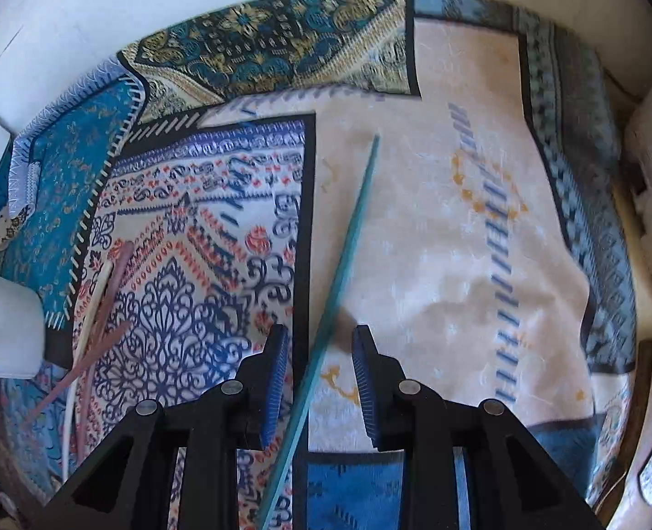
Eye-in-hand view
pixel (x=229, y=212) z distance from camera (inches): 5.9
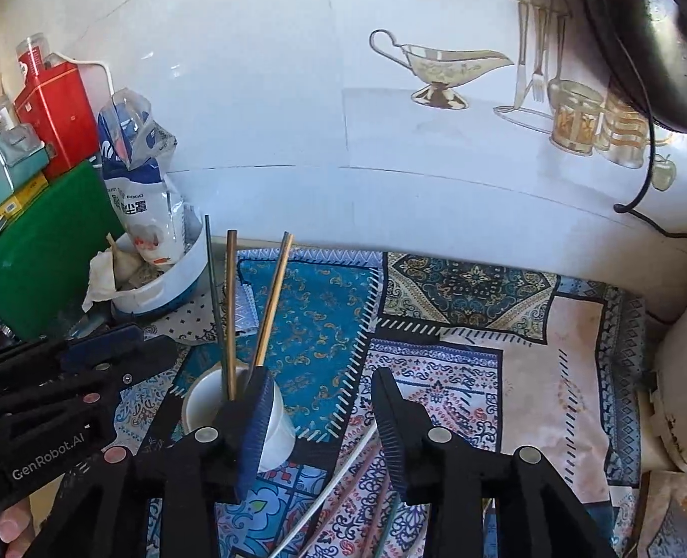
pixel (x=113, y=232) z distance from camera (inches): 16.6
